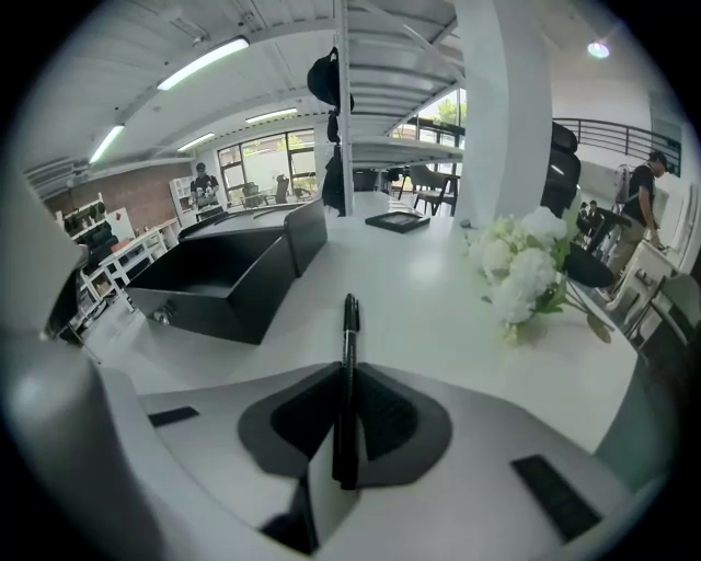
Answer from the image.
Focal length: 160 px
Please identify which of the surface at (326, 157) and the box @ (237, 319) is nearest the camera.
The box @ (237, 319) is the nearer one.
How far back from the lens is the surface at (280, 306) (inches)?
Roughly 7.0 inches.
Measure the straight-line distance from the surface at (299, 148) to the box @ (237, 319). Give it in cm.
~584.7 centimetres
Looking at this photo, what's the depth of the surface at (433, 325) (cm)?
Roughly 15.0 centimetres from the viewpoint.
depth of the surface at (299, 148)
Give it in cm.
Estimated at 403.9 centimetres.
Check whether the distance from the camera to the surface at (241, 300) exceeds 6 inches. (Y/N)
N
